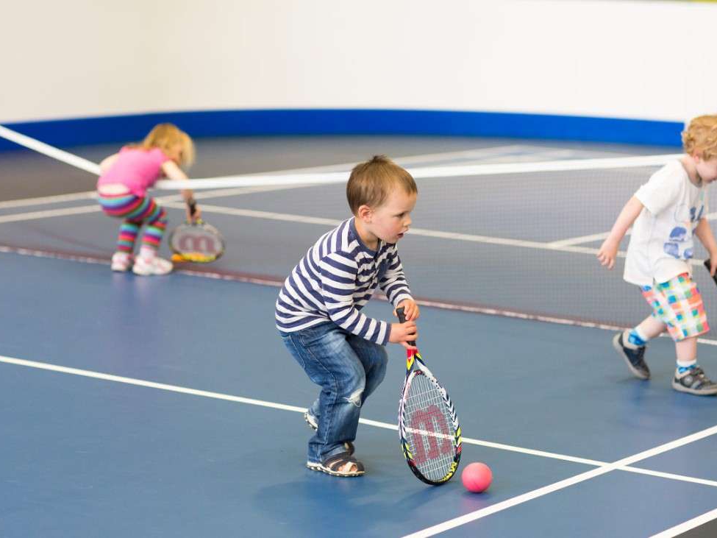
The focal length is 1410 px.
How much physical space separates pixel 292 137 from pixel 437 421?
1129 cm

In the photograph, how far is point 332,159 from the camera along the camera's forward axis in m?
13.9

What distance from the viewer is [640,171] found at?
520 inches

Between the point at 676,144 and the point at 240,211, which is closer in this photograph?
the point at 240,211

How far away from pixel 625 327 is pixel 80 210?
16.8ft

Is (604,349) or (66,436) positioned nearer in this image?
(66,436)

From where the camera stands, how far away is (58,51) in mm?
14575

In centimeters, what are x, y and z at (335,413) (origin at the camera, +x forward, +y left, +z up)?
(486, 8, -50)

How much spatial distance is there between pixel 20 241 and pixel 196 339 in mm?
3043

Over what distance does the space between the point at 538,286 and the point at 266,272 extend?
5.28 feet

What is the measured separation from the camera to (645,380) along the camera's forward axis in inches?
242

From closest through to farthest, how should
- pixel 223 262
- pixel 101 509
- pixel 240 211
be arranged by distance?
1. pixel 101 509
2. pixel 223 262
3. pixel 240 211

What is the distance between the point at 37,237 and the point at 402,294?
5332 millimetres

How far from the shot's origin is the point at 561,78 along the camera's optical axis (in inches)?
617

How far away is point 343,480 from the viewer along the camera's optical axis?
4833 mm

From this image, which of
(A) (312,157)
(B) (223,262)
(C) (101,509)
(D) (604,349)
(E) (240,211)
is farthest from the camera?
(A) (312,157)

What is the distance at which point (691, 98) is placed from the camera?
14.8 meters

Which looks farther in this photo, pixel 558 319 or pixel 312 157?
pixel 312 157

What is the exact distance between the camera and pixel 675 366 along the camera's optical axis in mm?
6411

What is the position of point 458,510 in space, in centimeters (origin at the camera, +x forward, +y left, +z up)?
(453, -32, -78)

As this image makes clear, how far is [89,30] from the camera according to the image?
14852mm

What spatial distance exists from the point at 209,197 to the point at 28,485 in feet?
22.3

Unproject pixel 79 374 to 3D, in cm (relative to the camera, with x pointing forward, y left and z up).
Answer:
(611, 121, -45)
